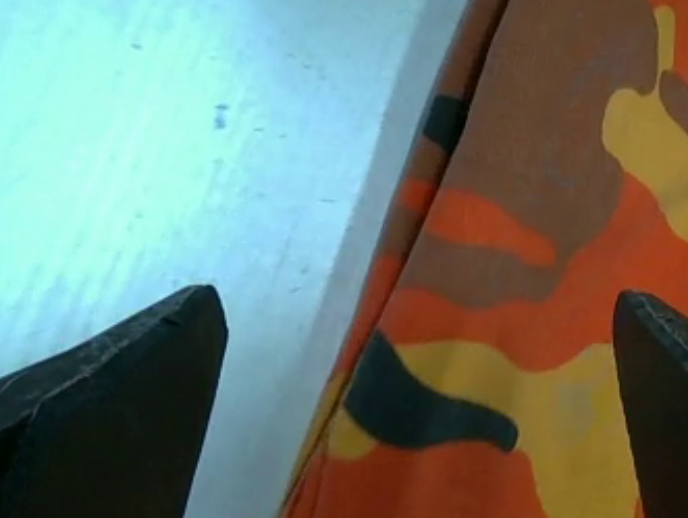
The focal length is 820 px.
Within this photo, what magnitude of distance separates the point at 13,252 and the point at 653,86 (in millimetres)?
176

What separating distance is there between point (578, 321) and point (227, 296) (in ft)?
0.311

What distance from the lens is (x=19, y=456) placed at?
8.8 cm

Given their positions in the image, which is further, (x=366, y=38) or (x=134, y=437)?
(x=366, y=38)

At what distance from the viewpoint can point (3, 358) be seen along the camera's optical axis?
201mm

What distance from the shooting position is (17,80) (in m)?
0.208

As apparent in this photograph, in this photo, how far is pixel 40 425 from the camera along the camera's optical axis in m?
0.092

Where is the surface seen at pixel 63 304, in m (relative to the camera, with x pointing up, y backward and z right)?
(-0.011, -0.205, -0.066)

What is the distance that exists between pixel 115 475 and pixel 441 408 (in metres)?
0.110

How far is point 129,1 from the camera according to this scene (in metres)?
0.217

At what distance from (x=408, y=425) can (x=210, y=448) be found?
0.162 ft

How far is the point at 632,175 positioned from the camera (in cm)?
22.4

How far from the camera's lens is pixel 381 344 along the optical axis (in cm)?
20.0

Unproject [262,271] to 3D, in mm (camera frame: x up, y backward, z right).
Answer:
(-3, -219, -20)

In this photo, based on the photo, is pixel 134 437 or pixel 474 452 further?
pixel 474 452

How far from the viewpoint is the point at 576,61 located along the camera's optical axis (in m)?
0.214

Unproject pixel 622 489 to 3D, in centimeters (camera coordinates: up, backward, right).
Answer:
(-6.5, -22.5, 7.9)

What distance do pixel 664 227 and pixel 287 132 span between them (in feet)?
0.366

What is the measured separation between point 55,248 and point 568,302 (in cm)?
13.2

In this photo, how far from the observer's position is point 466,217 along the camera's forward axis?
206mm
